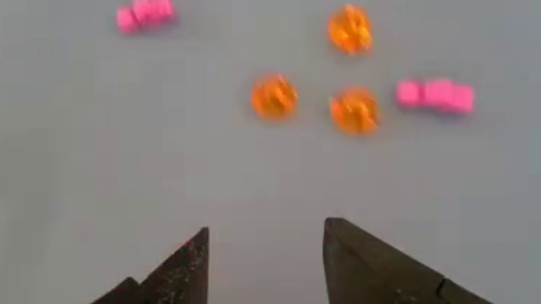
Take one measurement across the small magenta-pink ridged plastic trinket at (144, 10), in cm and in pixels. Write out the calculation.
Actual size ≈ 3.5 cm
Endpoints: (115, 19), (171, 2)
Size in the image = √((171 - 115)² + (19 - 2)²) = 59 px
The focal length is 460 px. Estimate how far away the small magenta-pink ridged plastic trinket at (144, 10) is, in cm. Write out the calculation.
Depth = focal length × actual size / size in the image = 460 × 3.5 / 59 = 27.3 cm
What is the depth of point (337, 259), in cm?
9.2
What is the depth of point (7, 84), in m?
0.278
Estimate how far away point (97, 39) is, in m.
0.280
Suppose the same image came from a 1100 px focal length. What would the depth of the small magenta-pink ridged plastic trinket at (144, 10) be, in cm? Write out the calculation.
Depth = focal length × actual size / size in the image = 1100 × 3.5 / 59 = 65.3 cm
